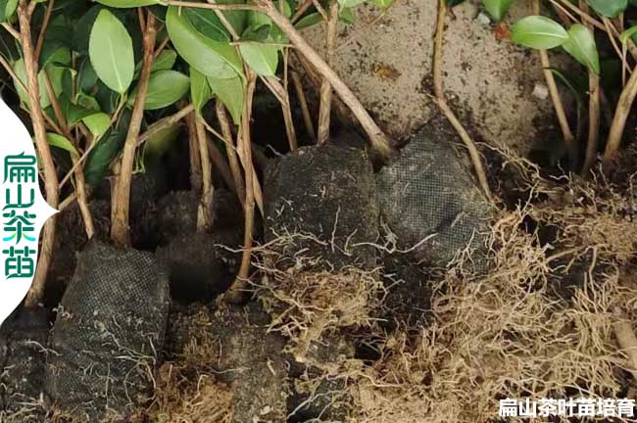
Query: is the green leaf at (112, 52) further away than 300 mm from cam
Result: Yes
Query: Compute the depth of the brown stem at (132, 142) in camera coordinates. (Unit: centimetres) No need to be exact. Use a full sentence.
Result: Relative to the camera, the brown stem at (132, 142) sits at a depth of 81 cm.
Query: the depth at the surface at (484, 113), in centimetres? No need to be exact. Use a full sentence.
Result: The surface at (484, 113) has a depth from the camera of 90 cm.
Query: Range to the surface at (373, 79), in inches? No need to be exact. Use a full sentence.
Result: The z-distance from the camera to the surface at (373, 79) is 35 in.
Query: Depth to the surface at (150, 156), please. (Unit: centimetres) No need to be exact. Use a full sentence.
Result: The estimated depth of the surface at (150, 156) from the camera is 91 cm.
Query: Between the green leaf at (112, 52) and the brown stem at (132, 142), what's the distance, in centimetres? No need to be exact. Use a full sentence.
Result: In the real scene, the green leaf at (112, 52) and the brown stem at (132, 142) are separated by 7 cm, point to point.
